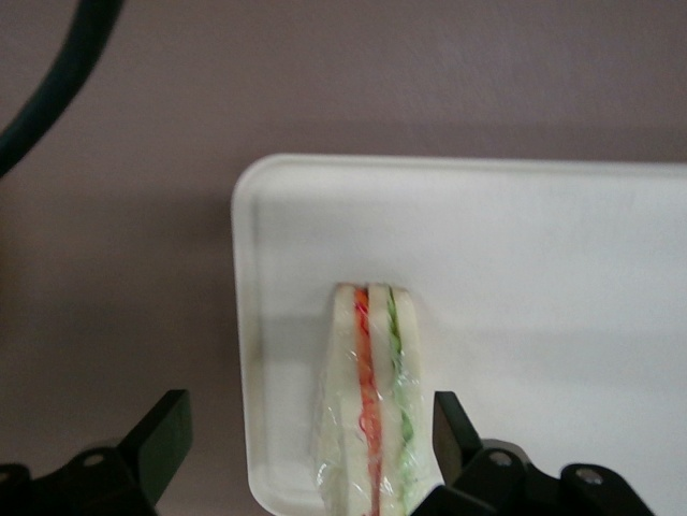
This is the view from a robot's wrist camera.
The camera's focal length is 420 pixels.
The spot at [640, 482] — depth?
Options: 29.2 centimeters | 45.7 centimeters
29.2 centimeters
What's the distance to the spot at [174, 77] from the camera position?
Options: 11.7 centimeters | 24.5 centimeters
24.5 centimeters
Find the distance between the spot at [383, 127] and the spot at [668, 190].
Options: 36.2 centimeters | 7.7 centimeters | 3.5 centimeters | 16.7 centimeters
16.7 centimeters
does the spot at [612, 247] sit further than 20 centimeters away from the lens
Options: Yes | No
Yes
